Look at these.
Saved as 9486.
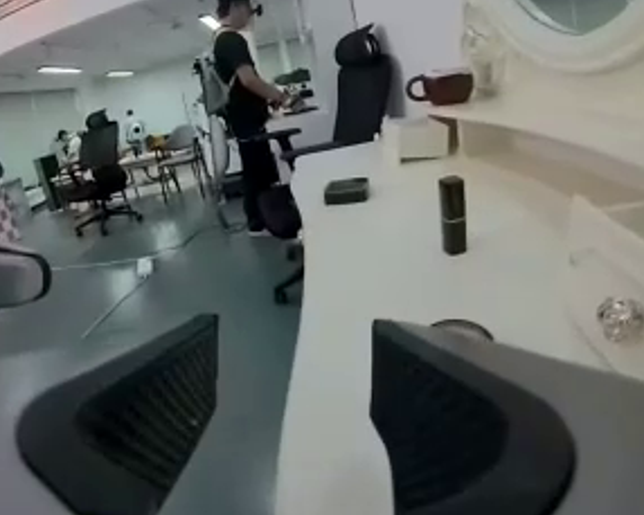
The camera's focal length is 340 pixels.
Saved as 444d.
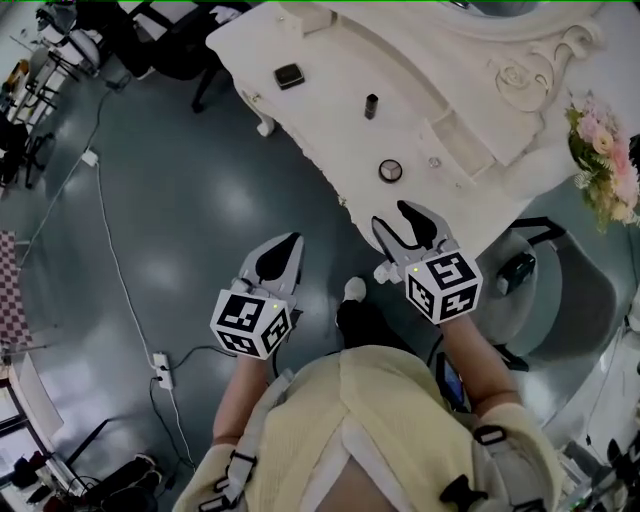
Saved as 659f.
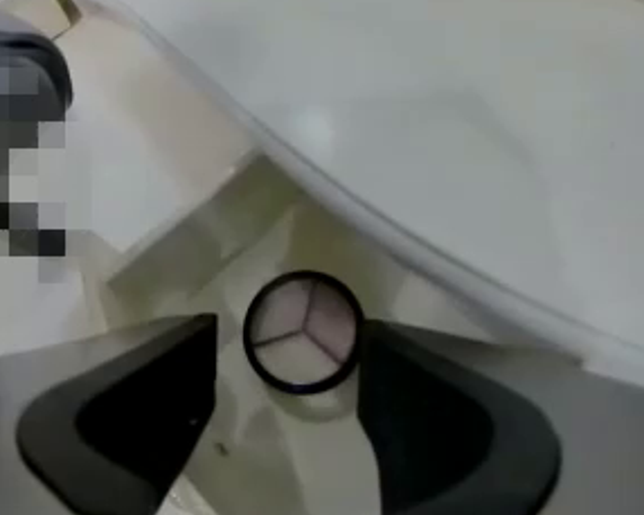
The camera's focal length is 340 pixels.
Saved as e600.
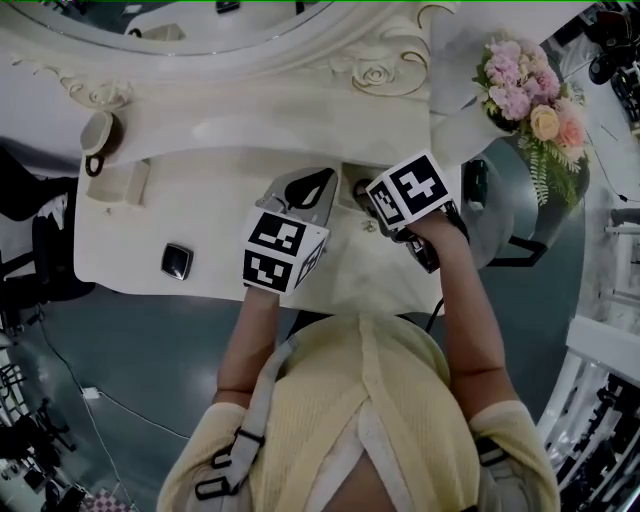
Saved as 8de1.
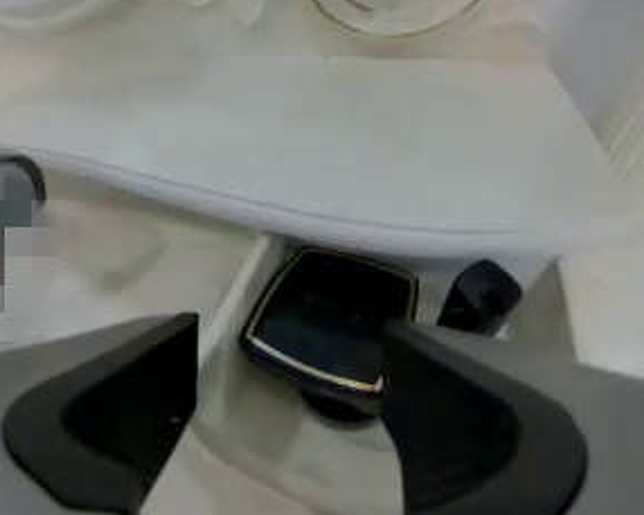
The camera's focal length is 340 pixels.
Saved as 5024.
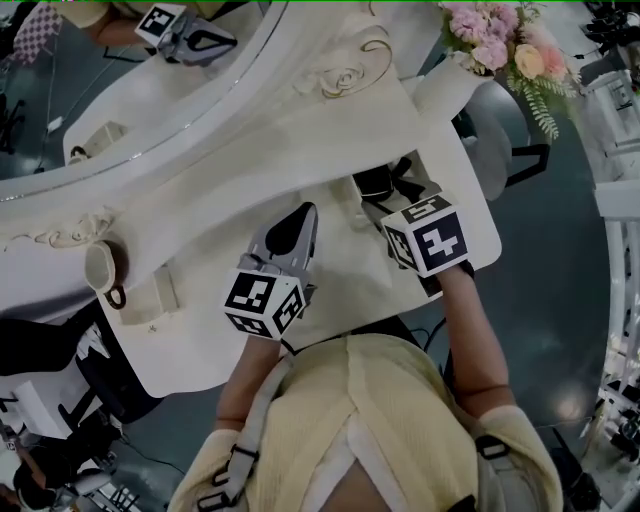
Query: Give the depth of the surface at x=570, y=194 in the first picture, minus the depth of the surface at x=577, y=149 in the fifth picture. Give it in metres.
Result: 0.241 m
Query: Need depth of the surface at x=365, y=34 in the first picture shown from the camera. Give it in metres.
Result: 1.201 m
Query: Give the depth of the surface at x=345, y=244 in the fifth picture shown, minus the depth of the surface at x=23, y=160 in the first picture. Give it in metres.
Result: -3.978 m
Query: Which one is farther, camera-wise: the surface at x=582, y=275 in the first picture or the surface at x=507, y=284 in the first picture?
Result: The surface at x=507, y=284 in the first picture
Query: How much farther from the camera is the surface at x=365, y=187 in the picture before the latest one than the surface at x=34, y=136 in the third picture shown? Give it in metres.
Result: 0.066 m
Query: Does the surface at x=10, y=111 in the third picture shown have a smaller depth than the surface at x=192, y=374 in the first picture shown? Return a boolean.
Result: True
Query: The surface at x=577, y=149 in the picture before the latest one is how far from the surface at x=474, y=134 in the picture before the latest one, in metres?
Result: 0.050 m
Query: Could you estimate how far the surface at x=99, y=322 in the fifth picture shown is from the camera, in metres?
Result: 0.209 m
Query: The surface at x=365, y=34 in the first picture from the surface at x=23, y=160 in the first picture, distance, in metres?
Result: 5.743 m
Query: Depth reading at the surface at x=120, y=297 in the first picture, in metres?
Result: 1.849 m
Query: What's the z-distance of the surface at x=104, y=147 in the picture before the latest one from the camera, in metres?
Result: 0.166 m
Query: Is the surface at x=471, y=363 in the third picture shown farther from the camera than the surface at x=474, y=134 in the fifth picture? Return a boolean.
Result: False
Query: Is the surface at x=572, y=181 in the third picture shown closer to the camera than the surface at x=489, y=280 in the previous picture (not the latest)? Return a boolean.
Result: True
